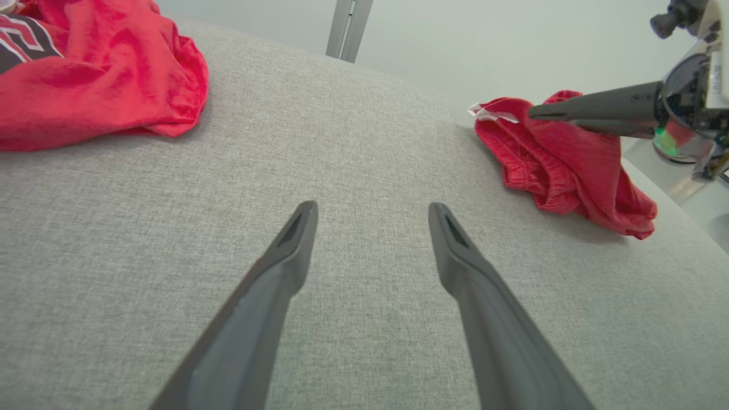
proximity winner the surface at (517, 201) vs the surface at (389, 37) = surface at (517, 201)
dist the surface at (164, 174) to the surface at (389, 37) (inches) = 25.9
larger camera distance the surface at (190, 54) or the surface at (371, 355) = surface at (190, 54)
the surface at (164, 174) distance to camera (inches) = 6.3
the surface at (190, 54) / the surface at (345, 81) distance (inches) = 6.0
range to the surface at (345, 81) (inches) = 12.5
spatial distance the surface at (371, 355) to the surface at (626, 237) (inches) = 12.3
